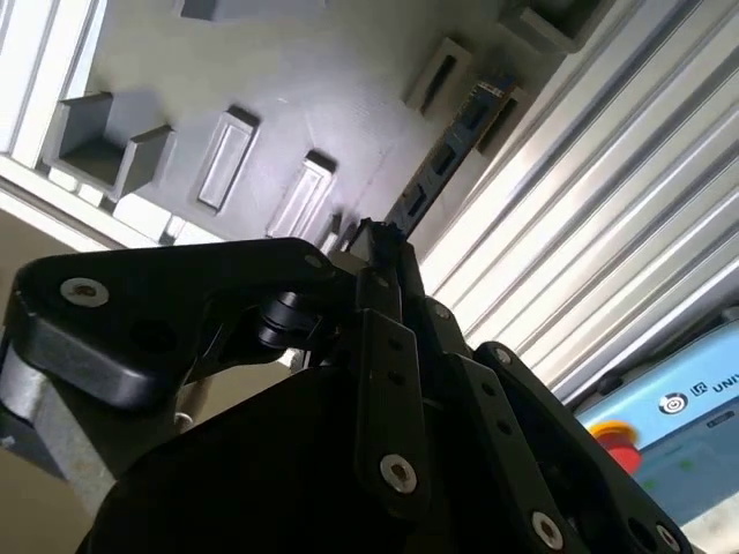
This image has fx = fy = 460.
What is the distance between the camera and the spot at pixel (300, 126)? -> That's 0.245 metres.
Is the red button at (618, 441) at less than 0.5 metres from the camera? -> yes
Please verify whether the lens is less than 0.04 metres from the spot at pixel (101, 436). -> no
